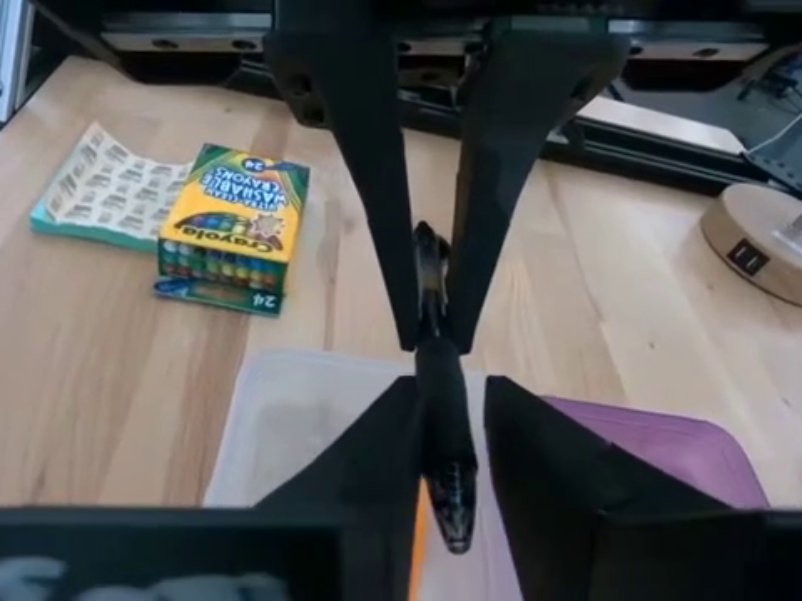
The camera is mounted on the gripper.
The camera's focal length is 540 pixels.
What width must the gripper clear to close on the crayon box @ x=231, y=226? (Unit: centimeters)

About 7.2 centimeters

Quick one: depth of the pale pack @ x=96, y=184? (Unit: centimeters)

About 32.8 centimeters

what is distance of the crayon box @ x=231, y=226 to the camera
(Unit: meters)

About 0.313 meters

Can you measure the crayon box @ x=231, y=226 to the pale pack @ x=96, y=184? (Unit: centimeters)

About 9.3 centimeters

